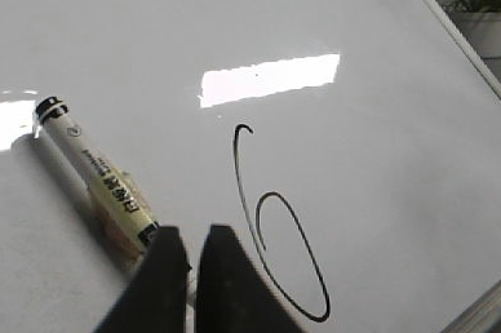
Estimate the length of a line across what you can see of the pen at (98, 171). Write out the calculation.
True size ~ 1.5 cm
Edges: (86, 181), (110, 162)
Size in the image = sqrt((110 - 86)**2 + (181 - 162)**2) = 31 px
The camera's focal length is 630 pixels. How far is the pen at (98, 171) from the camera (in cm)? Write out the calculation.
Distance = focal length * true size / size in the image = 630 * 1.5 / 31 = 30.5 cm
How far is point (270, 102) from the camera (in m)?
0.45
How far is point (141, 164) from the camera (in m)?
0.36
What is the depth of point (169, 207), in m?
0.35
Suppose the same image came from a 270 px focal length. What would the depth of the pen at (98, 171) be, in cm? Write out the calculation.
Distance = focal length * true size / size in the image = 270 * 1.5 / 31 = 13.1 cm
